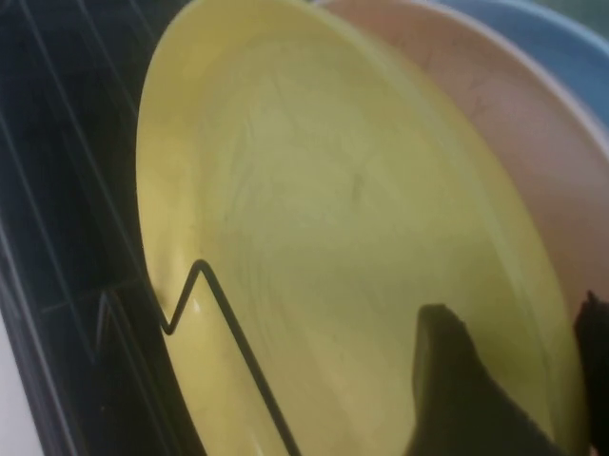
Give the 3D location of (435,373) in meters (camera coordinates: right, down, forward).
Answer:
(0.021, 0.021, 0.086)

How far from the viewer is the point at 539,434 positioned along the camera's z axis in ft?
0.226

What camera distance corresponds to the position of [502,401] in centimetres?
7.7

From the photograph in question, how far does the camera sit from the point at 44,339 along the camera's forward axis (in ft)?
0.829

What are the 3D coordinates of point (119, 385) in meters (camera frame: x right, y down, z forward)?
(-0.077, 0.066, 0.251)

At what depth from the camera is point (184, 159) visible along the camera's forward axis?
203 millimetres

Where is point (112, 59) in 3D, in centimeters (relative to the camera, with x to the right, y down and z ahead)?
(-10.6, -10.2, 33.5)

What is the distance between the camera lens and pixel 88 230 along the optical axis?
280 mm

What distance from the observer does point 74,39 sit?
1.096 feet

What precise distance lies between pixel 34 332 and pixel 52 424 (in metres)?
0.041

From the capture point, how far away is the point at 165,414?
25.0 centimetres

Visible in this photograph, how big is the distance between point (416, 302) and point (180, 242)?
11.2 centimetres

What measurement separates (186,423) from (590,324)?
18.5 centimetres

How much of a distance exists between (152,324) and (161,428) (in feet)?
0.154

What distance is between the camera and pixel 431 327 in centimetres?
10.2

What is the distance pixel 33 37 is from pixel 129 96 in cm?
6.3

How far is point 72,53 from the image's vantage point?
329 mm
